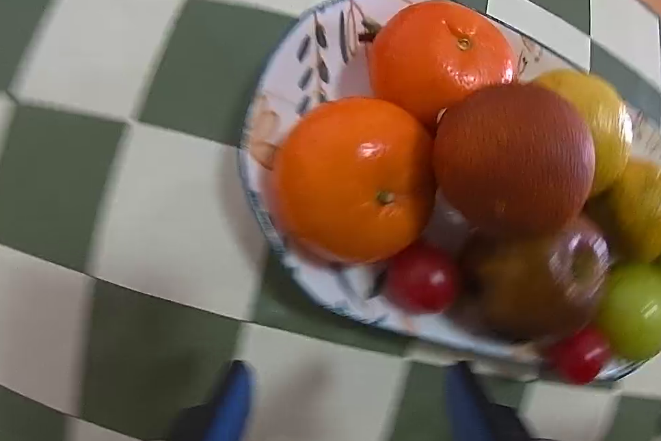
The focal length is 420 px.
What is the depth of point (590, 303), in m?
0.152
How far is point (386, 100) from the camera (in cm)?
14.7
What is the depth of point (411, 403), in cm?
20.7
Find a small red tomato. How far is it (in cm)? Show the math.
Position in the image: (420, 283)
Edge pixels: (387, 273), (458, 283)
Span in pixels = sqrt((458 - 387)**2 + (283 - 273)**2) = 72 px
Real span ~ 2.9 cm
Distance = focal length * real span / span in pixels = 420 * 2.9 / 72 = 16.9 cm
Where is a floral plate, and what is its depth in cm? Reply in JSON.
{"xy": [318, 63], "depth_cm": 17.5}
